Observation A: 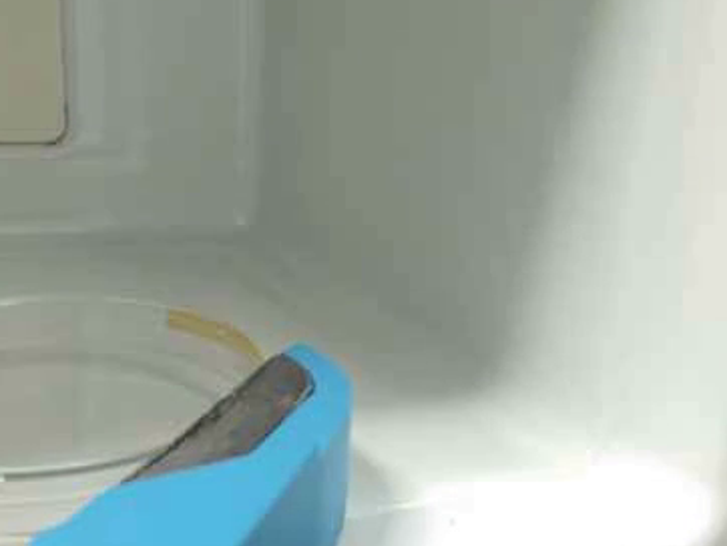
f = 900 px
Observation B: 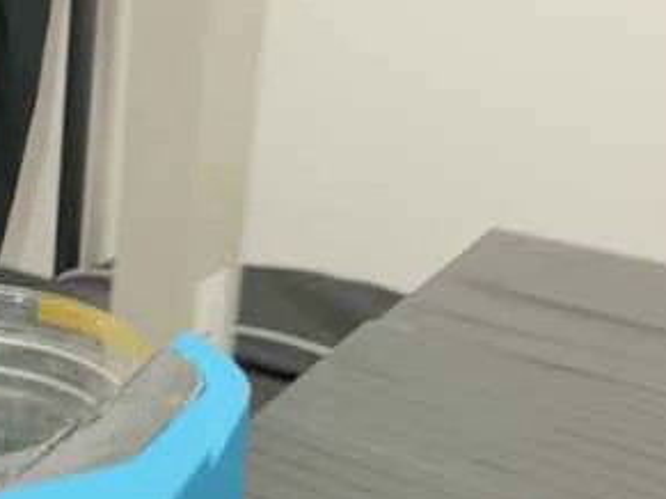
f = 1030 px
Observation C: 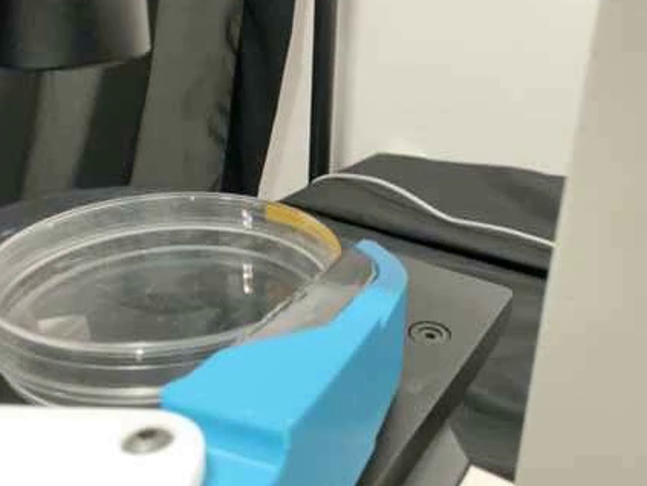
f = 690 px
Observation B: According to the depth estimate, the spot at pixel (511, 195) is 1.030m from the camera.
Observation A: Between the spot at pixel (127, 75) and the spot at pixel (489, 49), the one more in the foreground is the spot at pixel (489, 49).
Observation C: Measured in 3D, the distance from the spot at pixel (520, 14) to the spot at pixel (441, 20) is 0.108m.
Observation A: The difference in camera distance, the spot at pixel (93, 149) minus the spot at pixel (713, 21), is 0.169m.
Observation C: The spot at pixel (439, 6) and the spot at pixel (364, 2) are 0.115m apart.
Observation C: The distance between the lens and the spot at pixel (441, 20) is 0.895m.
